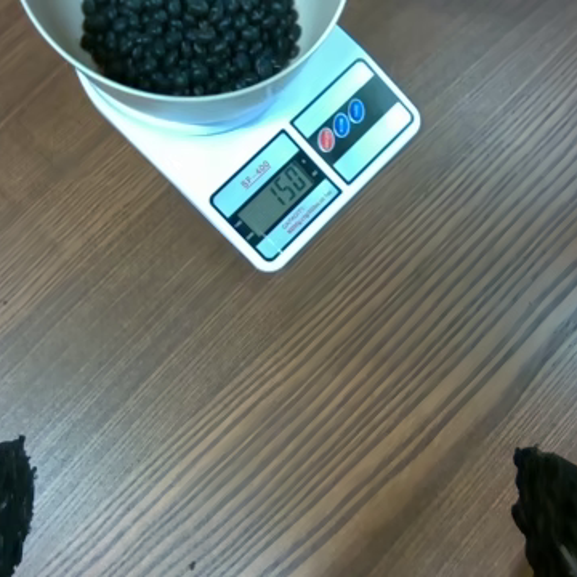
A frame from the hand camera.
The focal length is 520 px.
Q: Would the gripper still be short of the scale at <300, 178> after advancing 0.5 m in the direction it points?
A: No.
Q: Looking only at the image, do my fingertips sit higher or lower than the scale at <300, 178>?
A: Lower.
